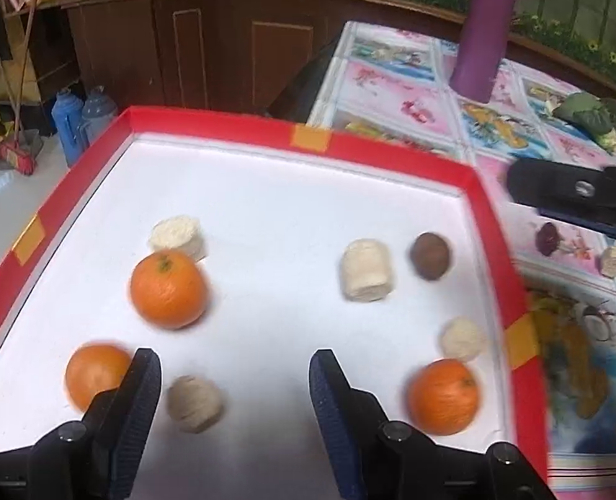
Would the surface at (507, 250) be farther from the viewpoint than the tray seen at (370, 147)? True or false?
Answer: False.
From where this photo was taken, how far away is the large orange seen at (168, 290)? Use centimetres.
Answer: 14.7
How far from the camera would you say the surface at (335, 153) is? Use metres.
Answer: 0.265
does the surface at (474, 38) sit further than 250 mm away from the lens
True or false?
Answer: True.
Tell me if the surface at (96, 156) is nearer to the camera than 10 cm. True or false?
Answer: False.
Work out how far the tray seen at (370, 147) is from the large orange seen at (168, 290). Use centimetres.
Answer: 17.5
